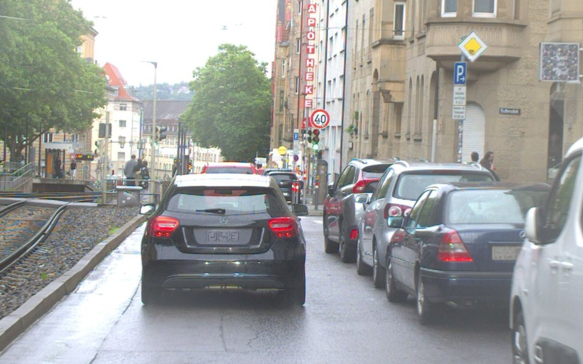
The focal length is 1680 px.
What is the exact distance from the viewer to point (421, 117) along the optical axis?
58.7 metres

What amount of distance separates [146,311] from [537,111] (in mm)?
31823

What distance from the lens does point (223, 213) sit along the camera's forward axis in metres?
17.2

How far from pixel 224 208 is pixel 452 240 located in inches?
111

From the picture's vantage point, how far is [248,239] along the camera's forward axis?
674 inches

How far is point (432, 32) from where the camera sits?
5643 cm

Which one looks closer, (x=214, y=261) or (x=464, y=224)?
(x=464, y=224)

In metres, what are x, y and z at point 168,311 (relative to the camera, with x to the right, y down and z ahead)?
(-1.26, 1.32, 17.22)

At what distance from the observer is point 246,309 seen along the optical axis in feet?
57.2

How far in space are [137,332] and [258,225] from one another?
2568 millimetres

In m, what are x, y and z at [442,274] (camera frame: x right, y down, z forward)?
(1.38, 0.84, 15.36)

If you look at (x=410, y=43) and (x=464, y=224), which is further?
(x=410, y=43)

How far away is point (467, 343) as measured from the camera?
15.1 m

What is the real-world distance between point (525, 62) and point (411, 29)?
42.4ft

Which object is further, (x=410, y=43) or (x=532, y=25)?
(x=410, y=43)

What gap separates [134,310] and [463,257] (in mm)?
3815

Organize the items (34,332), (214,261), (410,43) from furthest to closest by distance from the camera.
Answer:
1. (410,43)
2. (214,261)
3. (34,332)

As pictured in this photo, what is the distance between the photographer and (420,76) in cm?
5991

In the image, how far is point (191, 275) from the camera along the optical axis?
17106 millimetres

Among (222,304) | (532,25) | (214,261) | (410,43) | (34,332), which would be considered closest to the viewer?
(34,332)

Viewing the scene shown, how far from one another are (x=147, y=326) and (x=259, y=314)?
1696mm

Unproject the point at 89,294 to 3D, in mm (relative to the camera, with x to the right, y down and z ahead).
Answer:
(-2327, 1295, 19315)

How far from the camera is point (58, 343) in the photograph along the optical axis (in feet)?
46.8
